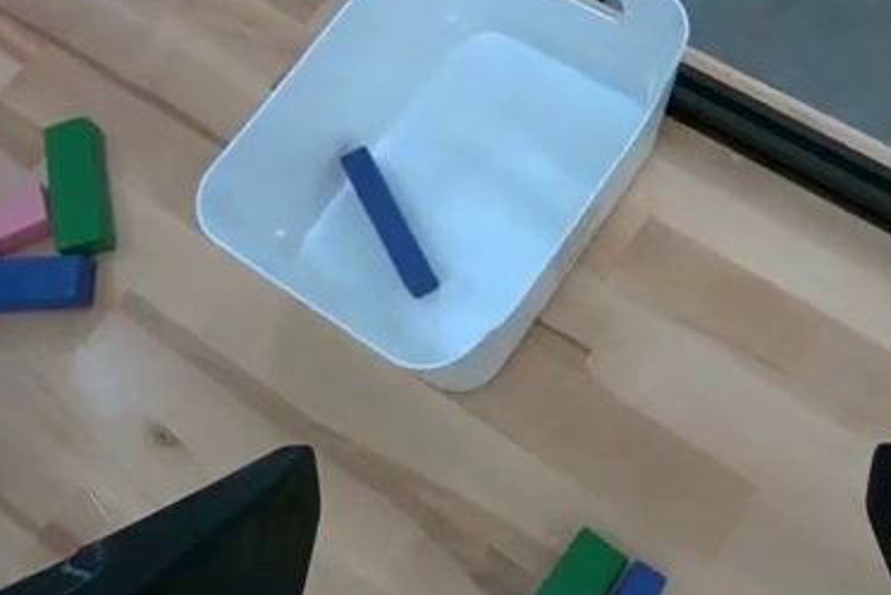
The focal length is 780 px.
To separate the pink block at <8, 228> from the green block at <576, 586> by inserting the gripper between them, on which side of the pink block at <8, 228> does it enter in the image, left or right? right
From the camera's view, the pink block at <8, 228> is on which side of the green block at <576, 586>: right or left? left
